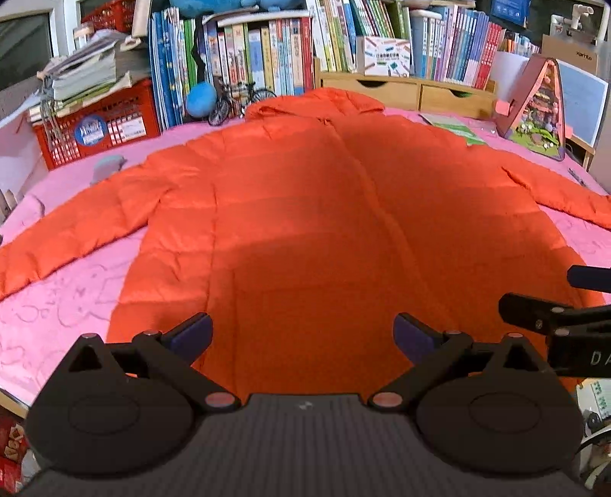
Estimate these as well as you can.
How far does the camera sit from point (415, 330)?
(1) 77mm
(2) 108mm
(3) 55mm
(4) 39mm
(2)
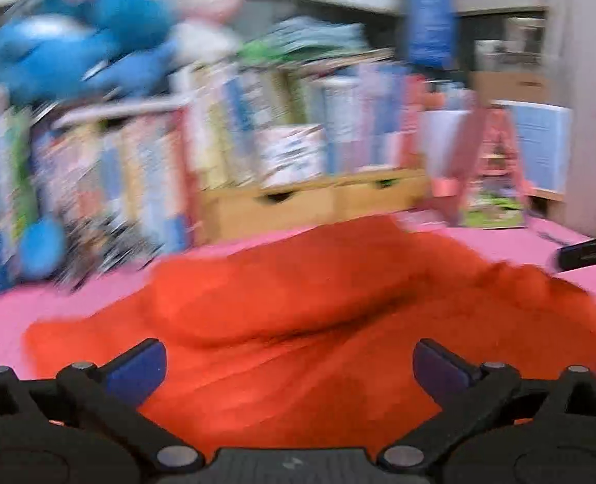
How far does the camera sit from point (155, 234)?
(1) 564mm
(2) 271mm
(1)
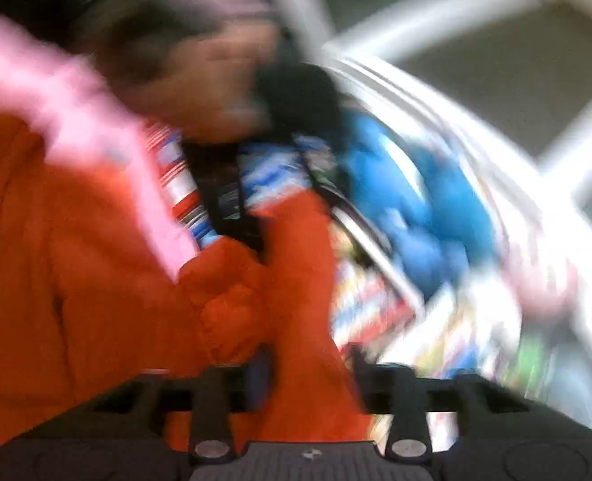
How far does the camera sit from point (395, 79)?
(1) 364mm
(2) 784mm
(2)
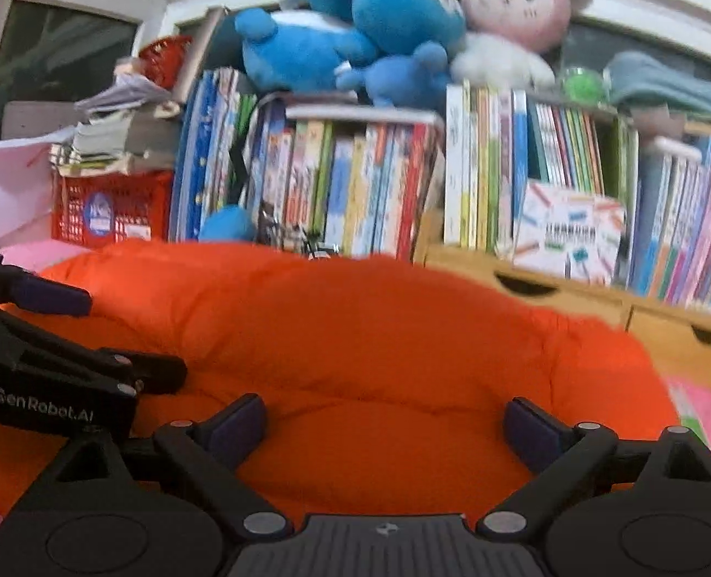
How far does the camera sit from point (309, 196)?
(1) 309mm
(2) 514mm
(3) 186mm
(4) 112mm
(2)
